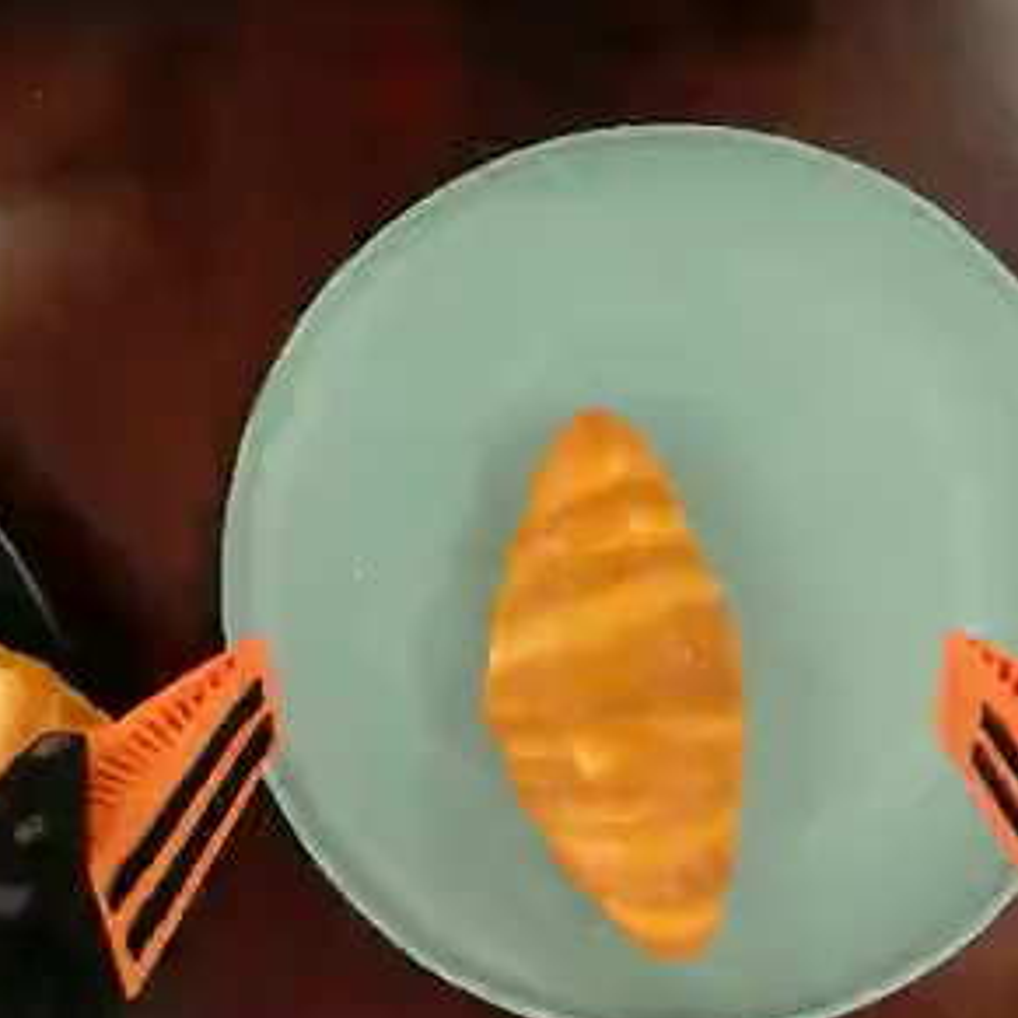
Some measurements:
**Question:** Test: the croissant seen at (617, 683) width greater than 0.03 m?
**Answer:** yes

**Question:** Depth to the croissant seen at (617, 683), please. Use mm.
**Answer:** roughly 203 mm

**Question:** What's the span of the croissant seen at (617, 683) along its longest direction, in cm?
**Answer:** roughly 13.1 cm

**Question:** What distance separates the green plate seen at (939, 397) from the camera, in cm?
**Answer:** roughly 24.9 cm

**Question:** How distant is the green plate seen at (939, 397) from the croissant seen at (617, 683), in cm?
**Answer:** roughly 12.9 cm

